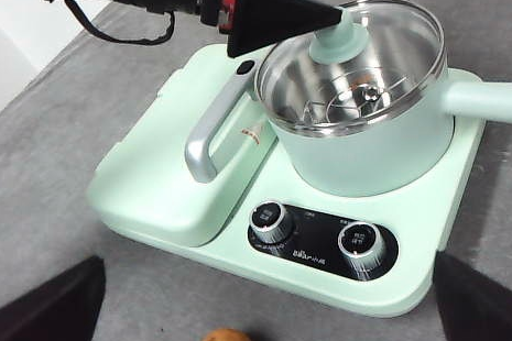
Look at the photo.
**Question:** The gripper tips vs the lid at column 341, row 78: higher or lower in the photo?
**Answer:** lower

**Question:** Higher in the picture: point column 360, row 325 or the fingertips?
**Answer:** the fingertips

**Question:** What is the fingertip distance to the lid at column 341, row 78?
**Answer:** 12.0 inches

